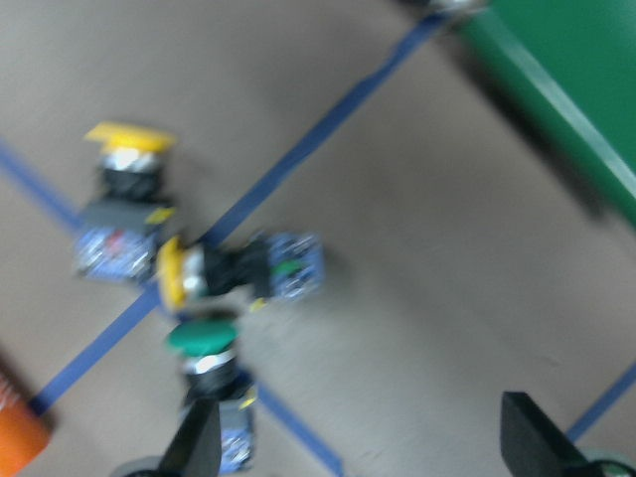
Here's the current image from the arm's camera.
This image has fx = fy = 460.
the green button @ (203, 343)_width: 2.1 cm
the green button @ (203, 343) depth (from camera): 25.5 cm
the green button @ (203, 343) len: 3.9 cm
